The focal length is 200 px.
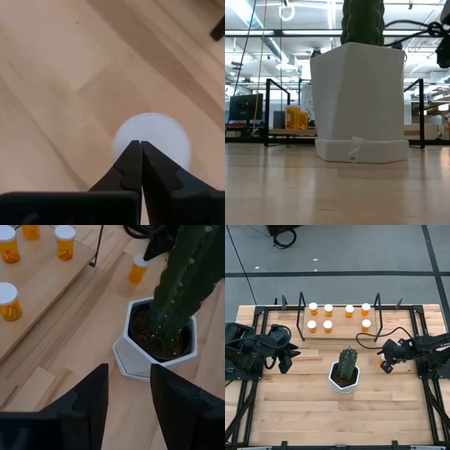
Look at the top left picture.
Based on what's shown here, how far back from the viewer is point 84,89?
7.62 inches

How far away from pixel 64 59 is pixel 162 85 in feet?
0.318

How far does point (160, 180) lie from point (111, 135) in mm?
122

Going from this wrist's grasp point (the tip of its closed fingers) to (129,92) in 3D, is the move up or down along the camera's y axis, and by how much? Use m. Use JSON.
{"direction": "up", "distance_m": 0.038}

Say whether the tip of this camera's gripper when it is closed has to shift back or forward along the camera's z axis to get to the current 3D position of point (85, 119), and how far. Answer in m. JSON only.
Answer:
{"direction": "forward", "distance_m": 0.083}

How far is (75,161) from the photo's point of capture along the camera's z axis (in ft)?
0.618

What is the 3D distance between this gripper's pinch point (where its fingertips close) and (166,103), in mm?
88

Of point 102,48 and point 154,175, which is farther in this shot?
point 102,48

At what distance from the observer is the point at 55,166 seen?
190 mm

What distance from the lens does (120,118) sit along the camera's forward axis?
188 mm

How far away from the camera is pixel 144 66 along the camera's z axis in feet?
0.624

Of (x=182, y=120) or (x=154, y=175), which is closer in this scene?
(x=154, y=175)

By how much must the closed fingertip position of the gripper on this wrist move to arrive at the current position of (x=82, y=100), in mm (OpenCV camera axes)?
(-44, -31, 84)

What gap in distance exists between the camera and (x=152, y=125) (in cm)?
11.7

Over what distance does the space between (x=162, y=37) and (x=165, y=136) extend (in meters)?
0.116

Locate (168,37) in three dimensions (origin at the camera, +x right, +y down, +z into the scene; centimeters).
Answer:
(5.4, -7.1, 19.1)

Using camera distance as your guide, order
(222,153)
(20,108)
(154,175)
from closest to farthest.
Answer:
(154,175) → (222,153) → (20,108)

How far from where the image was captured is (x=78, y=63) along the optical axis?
7.72 inches

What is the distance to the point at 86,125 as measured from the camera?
0.624 ft

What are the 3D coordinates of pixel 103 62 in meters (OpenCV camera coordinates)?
(-0.008, -0.047, 0.194)

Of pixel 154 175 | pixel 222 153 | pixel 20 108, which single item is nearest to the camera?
pixel 154 175

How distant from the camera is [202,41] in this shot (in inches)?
7.39

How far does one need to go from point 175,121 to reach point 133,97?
4.5cm

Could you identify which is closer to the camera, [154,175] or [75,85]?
[154,175]

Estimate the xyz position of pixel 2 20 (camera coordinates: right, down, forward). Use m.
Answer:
(-0.109, -0.091, 0.207)

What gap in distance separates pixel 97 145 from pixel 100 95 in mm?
46

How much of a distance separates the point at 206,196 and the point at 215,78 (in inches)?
6.76
